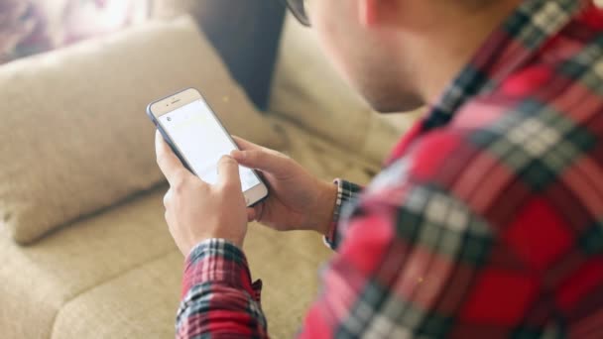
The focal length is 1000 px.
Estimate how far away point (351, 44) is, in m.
0.730
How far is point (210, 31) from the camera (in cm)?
131.6
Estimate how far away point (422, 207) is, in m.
0.619
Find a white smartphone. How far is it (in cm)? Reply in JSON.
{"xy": [200, 139], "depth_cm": 96.1}
